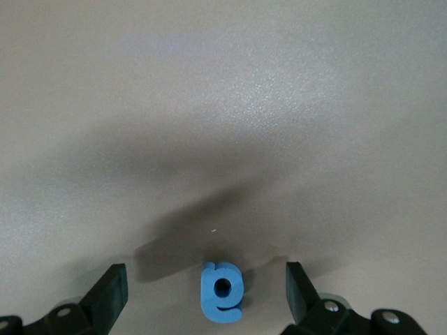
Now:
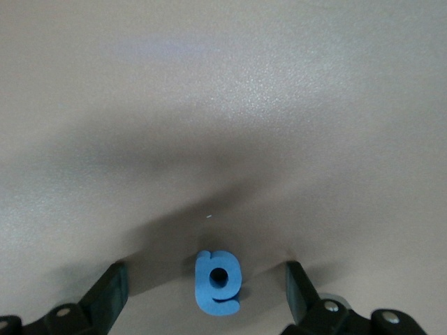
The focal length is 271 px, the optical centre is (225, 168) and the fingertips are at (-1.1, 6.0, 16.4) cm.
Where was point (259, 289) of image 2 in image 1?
[260, 288]
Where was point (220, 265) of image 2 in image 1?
[224, 275]
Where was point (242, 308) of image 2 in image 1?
[244, 314]
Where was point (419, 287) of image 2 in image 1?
[415, 286]
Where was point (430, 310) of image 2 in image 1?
[426, 308]
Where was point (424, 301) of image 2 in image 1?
[421, 300]
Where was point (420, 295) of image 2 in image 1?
[416, 294]
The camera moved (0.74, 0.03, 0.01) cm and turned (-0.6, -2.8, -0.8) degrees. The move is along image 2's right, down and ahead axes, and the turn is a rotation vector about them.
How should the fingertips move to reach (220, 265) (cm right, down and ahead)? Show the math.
Match in image 1: (224, 275)
Lens distortion: small
With the camera's turn undone = (224, 275) rotated by (0.6, 2.8, 0.8) degrees = (236, 272)
Disparity in x = 236 - 220 = 16 px
Pixels from centre = 236 - 225 = 11 px
Depth = (focal length × move right - pixels from centre × move ahead) / disparity = (271 × 0.74 - 11 × 0.01) / 16 = (200.54 - 0.11) / 16 = 200.43 / 16 = 12.5 cm
Right of the camera = (x - centre x) × depth / focal length = (220 - 225) × 12.5 / 271 = -0.2 cm
Down from the camera = (y - centre y) × depth / focal length = (265 - 168) × 12.5 / 271 = 4.5 cm
From the fingertips = (right, down, depth) - fingertips = (-0.2, 4.5, 12.5) - (-1.1, 6.0, 16.4) = (0.9, -1.5, -3.9) cm
Between the fingers? no
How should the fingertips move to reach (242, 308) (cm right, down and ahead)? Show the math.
Match in image 1: (244, 314)
Lens distortion: small
With the camera's turn undone = (244, 314) rotated by (0.6, 2.8, 0.8) degrees = (255, 311)
Disparity in x = 255 - 242 = 13 px
Pixels from centre = 255 - 225 = 30 px
Depth = (focal length × move right - pixels from centre × move ahead) / disparity = (271 × 0.74 - 30 × 0.01) / 13 = (200.54 - 0.3) / 13 = 200.24 / 13 = 15.4 cm
Right of the camera = (x - centre x) × depth / focal length = (242 - 225) × 15.4 / 271 = 1.0 cm
Down from the camera = (y - centre y) × depth / focal length = (308 - 168) × 15.4 / 271 = 8.0 cm
From the fingertips = (right, down, depth) - fingertips = (1.0, 8.0, 15.4) - (-1.1, 6.0, 16.4) = (2.1, 2.0, -1.0) cm
Between the fingers? no
